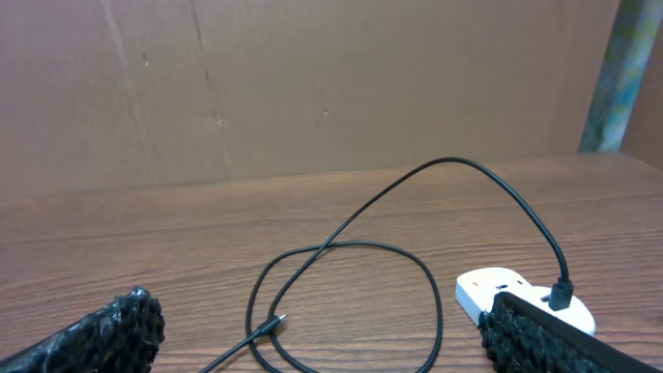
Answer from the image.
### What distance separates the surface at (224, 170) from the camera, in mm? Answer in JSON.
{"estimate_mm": 636}

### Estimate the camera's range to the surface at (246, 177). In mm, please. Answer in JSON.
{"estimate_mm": 643}

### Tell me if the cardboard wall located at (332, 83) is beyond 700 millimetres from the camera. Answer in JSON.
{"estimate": false}

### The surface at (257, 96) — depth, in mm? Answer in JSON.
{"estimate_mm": 581}

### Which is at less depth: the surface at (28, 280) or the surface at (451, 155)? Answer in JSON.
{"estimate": "surface at (28, 280)"}

